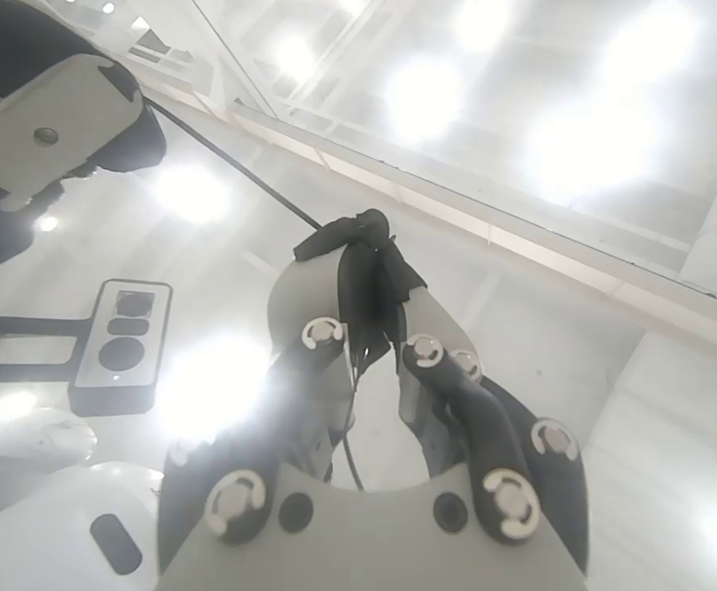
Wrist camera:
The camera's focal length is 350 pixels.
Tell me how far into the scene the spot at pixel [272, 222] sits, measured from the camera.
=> About 4.51 m.
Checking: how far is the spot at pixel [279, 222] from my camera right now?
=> About 4.49 m.
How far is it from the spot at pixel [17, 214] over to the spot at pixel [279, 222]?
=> About 4.55 m.
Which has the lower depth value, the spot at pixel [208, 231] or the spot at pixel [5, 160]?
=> The spot at pixel [5, 160].
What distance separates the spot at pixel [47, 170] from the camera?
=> About 0.11 m.
